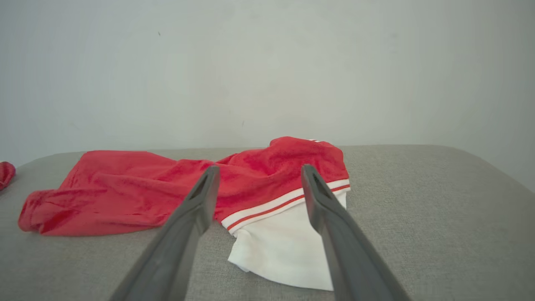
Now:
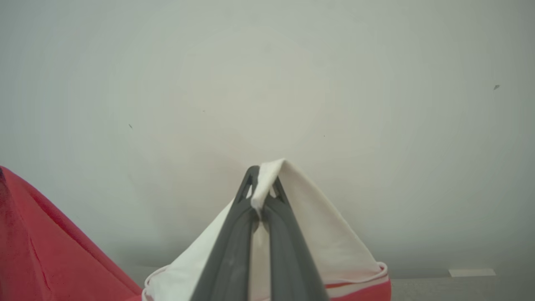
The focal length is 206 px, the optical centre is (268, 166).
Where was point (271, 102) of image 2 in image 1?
[264, 20]
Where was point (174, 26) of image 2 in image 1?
out of view
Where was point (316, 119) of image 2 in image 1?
[291, 37]
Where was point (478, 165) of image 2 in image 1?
[378, 80]
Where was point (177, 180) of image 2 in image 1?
[185, 77]
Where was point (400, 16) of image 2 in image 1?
out of view
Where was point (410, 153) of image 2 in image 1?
[343, 68]
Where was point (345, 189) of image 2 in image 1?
[303, 92]
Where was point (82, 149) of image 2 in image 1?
[105, 42]
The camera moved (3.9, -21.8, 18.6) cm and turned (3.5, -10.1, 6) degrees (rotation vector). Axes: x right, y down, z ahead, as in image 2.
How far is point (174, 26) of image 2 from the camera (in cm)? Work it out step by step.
In image 1: out of view, so can't triangulate
Depth by eye ≈ 29.0 cm
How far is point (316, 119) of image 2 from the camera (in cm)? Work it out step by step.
In image 1: (291, 37)
Lens distortion: small
Without the rotation = (291, 37) rotated by (-3.5, 10.1, -6) degrees = (314, 47)
Disparity in y = 47 − 119 = -72 px
Pixels from centre = 47 − 166 = -119 px
Depth = (focal length × move down − pixels from centre × move ahead) ÷ disparity = (206 × (-21.8) − (-119) × 18.6) ÷ (-72) = (-4490.8 − (-2213.4)) ÷ (-72) = -2277.4 ÷ (-72) = 31.6 cm
